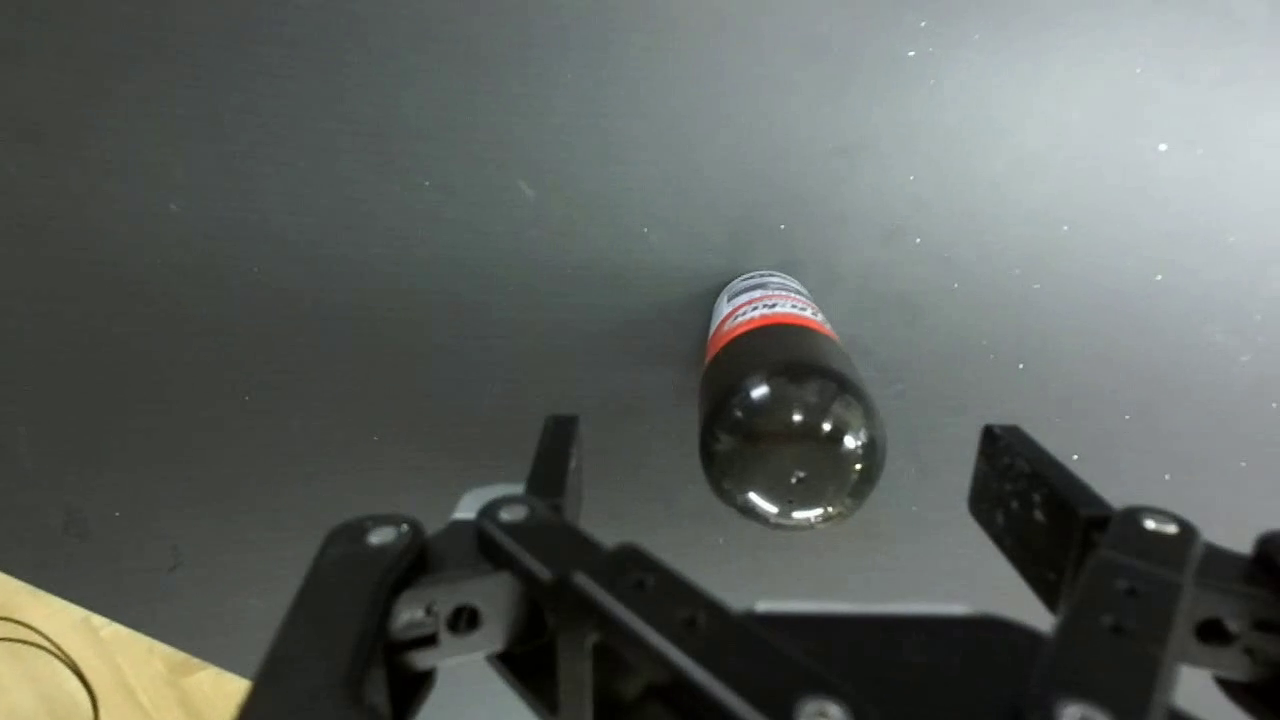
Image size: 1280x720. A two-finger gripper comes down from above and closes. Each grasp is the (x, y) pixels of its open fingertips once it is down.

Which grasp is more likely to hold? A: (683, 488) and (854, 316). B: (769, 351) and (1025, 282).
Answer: A

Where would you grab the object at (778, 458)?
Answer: [[666, 437], [906, 389]]

